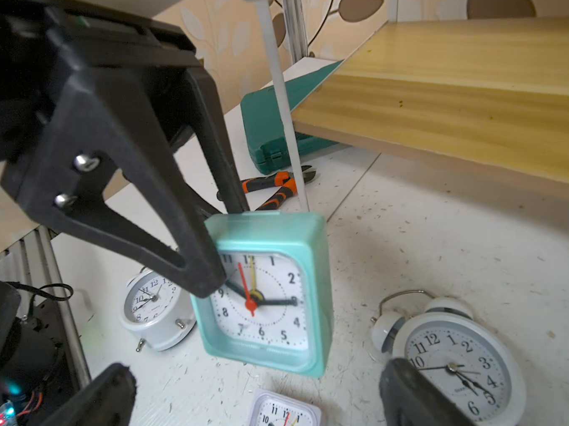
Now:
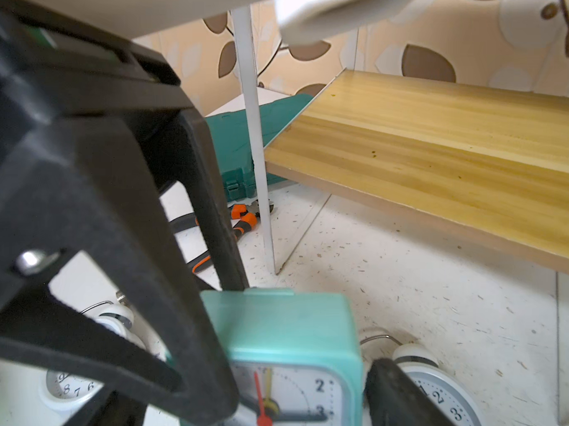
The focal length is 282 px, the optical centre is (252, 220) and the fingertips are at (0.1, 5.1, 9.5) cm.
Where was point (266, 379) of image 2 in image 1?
[252, 273]
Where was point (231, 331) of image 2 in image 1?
[223, 233]
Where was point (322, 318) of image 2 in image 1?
[294, 225]
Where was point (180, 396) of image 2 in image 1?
[182, 270]
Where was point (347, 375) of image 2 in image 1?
[300, 259]
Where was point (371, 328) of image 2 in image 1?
[407, 285]
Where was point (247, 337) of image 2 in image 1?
[234, 236]
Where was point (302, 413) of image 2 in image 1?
[279, 300]
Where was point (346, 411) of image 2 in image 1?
[303, 293]
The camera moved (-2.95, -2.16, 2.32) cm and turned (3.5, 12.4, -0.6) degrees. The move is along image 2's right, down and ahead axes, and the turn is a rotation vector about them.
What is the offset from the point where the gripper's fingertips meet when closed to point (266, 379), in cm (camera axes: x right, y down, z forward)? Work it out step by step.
Same point in image 1: (252, 273)
Lens distortion: small
Without the rotation = (252, 273) rotated by (-3.5, -12.4, 0.6) degrees = (189, 292)
Shift in y = 292 − 379 = -87 px
Pixels from centre = 292 − 220 = 72 px
Depth = (focal length × move down − pixels from centre × move ahead) / shift = (282 × (-2.16) − 72 × 2.32) / (-87) = (-609.12 − 167.04) / (-87) = -776.16 / (-87) = 8.9 cm
Right of the camera ≈ 0.5 cm
Down from the camera ≈ 4.7 cm
Offset = (right, down, depth) − fingertips = (0.5, 4.7, 8.9) − (0.1, 5.1, 9.5) = (0.4, -0.4, -0.6) cm
If I closed now, would that point be between the fingertips? yes
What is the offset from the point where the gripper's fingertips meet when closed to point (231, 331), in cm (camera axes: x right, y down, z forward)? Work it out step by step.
Same point in image 1: (223, 233)
Lens distortion: small
Without the rotation = (223, 233) rotated by (-3.5, -12.4, 0.6) degrees = (158, 251)
Shift in y = 251 − 331 = -80 px
Pixels from centre = 251 − 220 = 31 px
Depth = (focal length × move down − pixels from centre × move ahead) / shift = (282 × (-2.16) − 31 × 2.32) / (-80) = (-609.12 − 71.92) / (-80) = -681.04 / (-80) = 8.5 cm
Right of the camera ≈ -0.6 cm
Down from the camera ≈ 3.2 cm
Offset = (right, down, depth) − fingertips = (-0.6, 3.2, 8.5) − (0.1, 5.1, 9.5) = (-0.7, -1.9, -1.0) cm
If I closed now, would that point be between the fingertips? no
